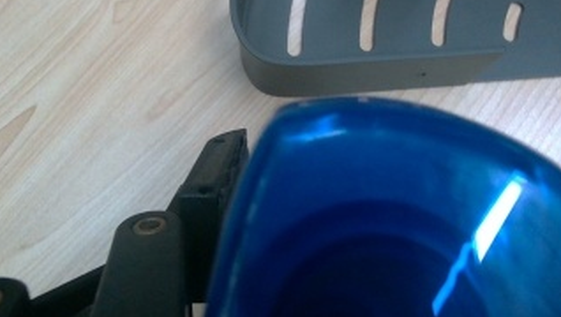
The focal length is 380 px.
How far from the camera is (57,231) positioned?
0.196 m

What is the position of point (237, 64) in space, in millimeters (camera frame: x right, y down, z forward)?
(-24, -53, 212)

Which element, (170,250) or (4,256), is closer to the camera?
(170,250)

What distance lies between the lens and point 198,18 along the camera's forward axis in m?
0.217

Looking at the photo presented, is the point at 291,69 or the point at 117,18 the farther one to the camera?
the point at 117,18

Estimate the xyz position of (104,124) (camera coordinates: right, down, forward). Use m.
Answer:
(-0.095, -0.019, 0.206)

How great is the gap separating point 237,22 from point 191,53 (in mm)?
51

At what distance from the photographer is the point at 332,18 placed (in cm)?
21.7

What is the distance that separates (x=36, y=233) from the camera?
196 mm

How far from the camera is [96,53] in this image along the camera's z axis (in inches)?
8.43

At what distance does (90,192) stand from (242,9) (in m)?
0.125

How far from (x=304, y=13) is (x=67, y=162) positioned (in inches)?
6.03

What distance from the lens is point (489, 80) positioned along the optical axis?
207 millimetres

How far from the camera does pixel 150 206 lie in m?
0.198

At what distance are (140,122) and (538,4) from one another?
235 mm

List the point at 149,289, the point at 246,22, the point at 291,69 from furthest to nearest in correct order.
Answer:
the point at 246,22 → the point at 291,69 → the point at 149,289

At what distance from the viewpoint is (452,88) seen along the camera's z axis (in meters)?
0.207

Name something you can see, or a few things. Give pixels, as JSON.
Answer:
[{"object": "blue-capped bottle", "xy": [403, 236]}]
